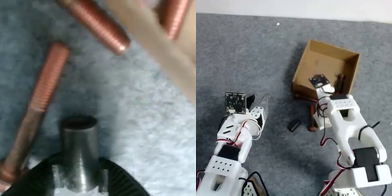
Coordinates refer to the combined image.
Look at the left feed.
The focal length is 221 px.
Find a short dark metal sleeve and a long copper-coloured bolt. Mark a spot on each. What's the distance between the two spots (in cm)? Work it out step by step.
Short dark metal sleeve: at (80, 144), depth: about 9.7 cm
Long copper-coloured bolt: at (34, 113), depth: about 10.2 cm
Offset across the image: about 2.5 cm
Depth offset = 10.2 - 9.7 = 0.5 cm
Total distance = sqrt(offset across the image^2 + depth offset^2) = sqrt(2.5^2 + 0.5^2) = 2.5 cm
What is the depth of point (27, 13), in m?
0.093
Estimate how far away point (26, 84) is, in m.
0.104
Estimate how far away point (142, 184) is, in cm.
12.5
